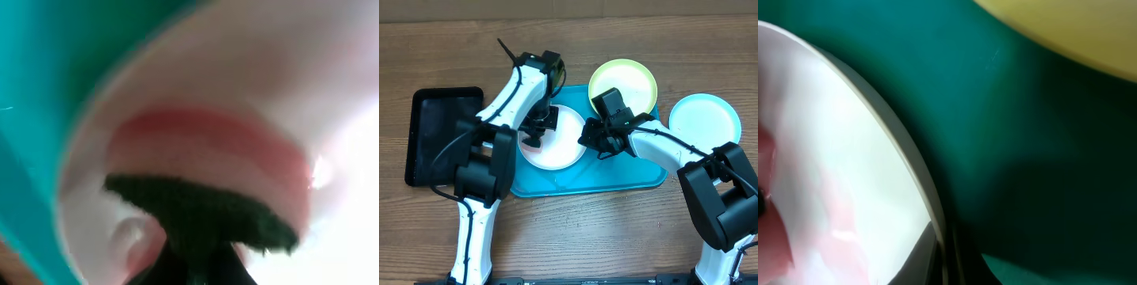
The dark scrubbing sponge located at [204, 214] and pixel [287, 101] are 3.8 cm apart.
Pixel [275, 172] and pixel [207, 69] are 3.6 cm apart.
Pixel [141, 19] and pixel [87, 207] are 7.2 cm apart.
Pixel [332, 133] and pixel [188, 111] are 4.2 cm apart.
The camera is separated from the dark scrubbing sponge located at [204, 214] by 6.7 cm.
Looking through the camera, pixel [141, 19] is about 6.4 cm away.
Comparing pixel [287, 101] with pixel [87, 207], the nearer to the camera is pixel [287, 101].
The distance between the lens and pixel [332, 133] is 7.3 cm.
